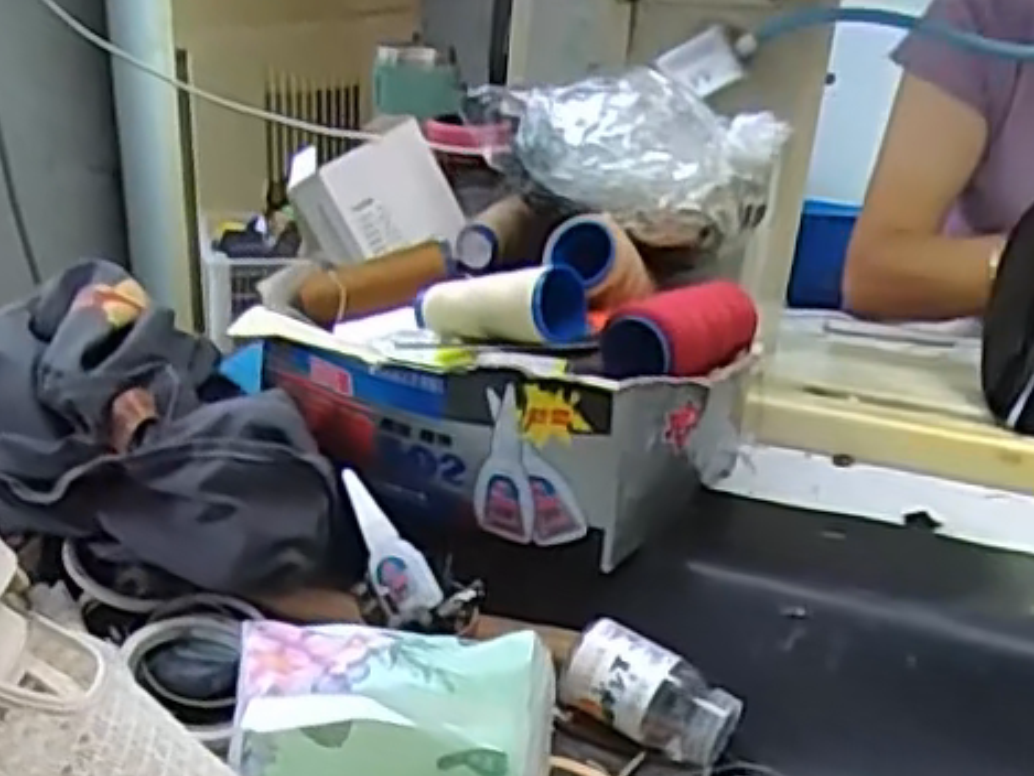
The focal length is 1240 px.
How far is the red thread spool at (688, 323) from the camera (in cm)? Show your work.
Edge pixels: (598, 349), (758, 317)
Physical size ≈ 9.0 cm
Size in pixels = sqrt((758 - 598)^2 + (349 - 317)^2) = 163 px
Distance from the camera = focal length * physical size / size in pixels = 1240 * 9.0 / 163 = 68.5 cm
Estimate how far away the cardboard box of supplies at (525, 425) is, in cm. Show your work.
Edge pixels: (229, 332), (750, 377)
Physical size ≈ 31.8 cm
Size in pixels = sqrt((750 - 229)^2 + (377 - 332)^2) = 523 px
Distance from the camera = focal length * physical size / size in pixels = 1240 * 31.8 / 523 = 75.4 cm
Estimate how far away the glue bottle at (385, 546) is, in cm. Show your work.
Edge pixels: (343, 468), (419, 621)
Physical size ≈ 9.1 cm
Size in pixels = sqrt((419 - 343)^2 + (621 - 468)^2) = 171 px
Distance from the camera = focal length * physical size / size in pixels = 1240 * 9.1 / 171 = 66.0 cm
